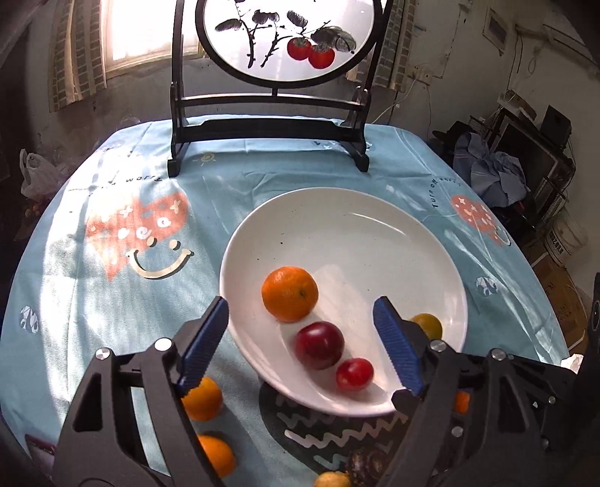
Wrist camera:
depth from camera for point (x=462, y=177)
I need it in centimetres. roughly 86.7 centimetres
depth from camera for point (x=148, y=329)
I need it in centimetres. roughly 16.6 centimetres
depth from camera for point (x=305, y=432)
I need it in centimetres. roughly 13.5 centimetres
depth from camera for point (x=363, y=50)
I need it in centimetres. roughly 27.6 centimetres
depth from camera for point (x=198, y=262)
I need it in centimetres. roughly 22.7 centimetres
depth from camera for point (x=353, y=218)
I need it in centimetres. roughly 28.8 centimetres
